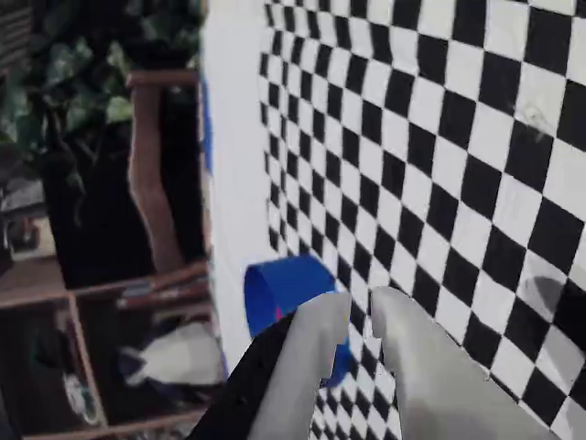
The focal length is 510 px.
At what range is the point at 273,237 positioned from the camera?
41.6 cm

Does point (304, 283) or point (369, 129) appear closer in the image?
point (369, 129)

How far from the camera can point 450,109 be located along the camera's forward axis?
0.611ft

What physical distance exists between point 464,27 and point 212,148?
435 millimetres

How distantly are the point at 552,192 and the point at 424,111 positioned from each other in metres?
0.073

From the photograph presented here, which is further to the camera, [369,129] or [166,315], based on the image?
[166,315]

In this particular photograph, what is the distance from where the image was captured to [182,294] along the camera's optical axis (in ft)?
4.272

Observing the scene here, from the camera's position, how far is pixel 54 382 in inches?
53.54

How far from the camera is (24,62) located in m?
0.772

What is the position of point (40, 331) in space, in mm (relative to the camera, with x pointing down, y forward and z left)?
(374, 1337, 941)

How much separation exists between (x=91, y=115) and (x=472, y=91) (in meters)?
0.873

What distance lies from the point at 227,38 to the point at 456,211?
1.117 feet

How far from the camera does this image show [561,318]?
0.488 feet

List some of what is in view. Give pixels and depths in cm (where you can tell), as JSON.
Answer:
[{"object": "ball", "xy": [276, 314]}, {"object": "box", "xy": [285, 285], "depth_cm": 31.2}]

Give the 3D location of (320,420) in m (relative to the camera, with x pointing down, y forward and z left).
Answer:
(0.172, 0.394, 0.007)

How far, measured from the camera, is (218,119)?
0.516m

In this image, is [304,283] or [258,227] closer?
[304,283]

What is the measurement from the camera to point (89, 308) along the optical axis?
1.308 metres
